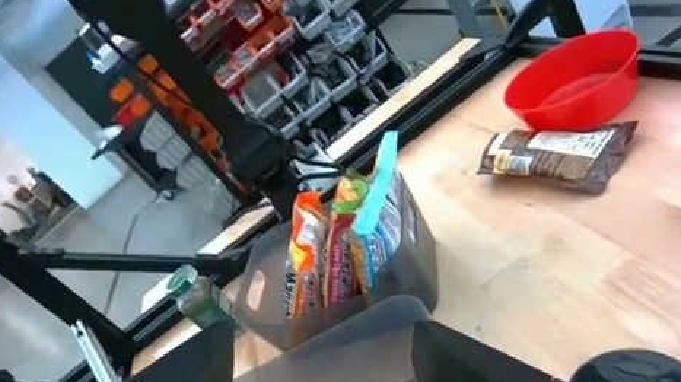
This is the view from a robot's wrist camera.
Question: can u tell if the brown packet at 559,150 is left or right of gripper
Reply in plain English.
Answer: Going by the photo, right.

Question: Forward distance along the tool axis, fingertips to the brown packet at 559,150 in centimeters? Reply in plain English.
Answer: Roughly 34.0 cm ahead of the tips.

